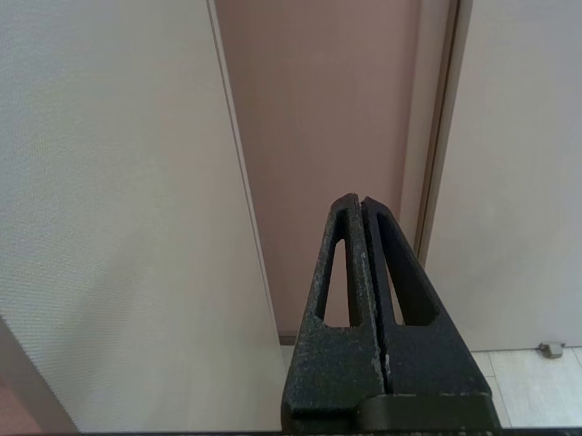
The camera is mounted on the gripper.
Q: distance between pixel (433, 215) and pixel (253, 192)?
Options: 30.7 cm | 19.2 cm
30.7 cm
Which is farther from the spot the photo was taken from, pixel (198, 51) or pixel (307, 81)?
Options: pixel (307, 81) | pixel (198, 51)
pixel (307, 81)
is pixel (253, 192) closer than 200 cm to the camera
Options: Yes | No
Yes
